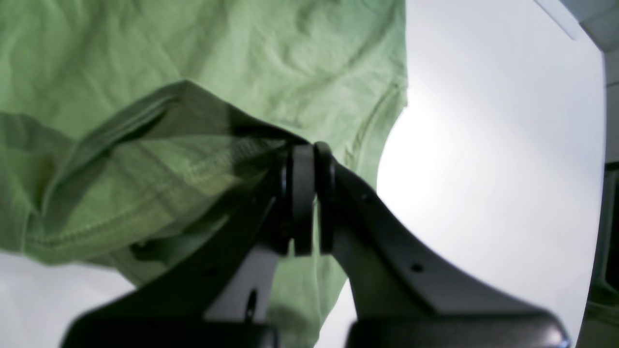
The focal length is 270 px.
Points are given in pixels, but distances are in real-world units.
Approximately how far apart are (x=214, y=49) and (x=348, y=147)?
143 millimetres

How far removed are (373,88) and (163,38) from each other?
0.183 metres

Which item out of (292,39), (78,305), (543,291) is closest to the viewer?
(78,305)

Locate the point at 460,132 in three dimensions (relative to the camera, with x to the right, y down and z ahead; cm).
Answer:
(18.9, -5.4, 33.4)

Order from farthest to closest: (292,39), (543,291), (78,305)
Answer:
(543,291)
(292,39)
(78,305)

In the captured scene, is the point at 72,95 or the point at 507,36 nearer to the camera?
the point at 72,95

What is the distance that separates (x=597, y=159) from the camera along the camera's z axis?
0.477 m

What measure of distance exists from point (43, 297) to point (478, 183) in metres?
0.425

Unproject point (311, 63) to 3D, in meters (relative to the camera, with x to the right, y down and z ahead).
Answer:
(0.000, -0.101, 0.241)

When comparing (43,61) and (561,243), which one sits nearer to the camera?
(43,61)

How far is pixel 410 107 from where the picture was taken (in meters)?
0.301

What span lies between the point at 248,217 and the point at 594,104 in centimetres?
71.9

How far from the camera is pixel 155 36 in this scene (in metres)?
0.200

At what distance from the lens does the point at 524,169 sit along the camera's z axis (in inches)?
15.05

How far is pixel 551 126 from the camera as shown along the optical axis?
1.390 ft

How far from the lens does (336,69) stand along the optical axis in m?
0.248

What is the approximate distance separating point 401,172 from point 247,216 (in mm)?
244

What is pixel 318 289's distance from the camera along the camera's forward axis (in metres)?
0.233

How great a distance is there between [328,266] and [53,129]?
22.4 centimetres

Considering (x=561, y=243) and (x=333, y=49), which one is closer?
(x=333, y=49)

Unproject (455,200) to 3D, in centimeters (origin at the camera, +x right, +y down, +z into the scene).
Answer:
(17.5, 3.2, 32.0)

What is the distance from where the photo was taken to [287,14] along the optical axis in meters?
0.239

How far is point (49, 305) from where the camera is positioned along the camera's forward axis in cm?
16.2
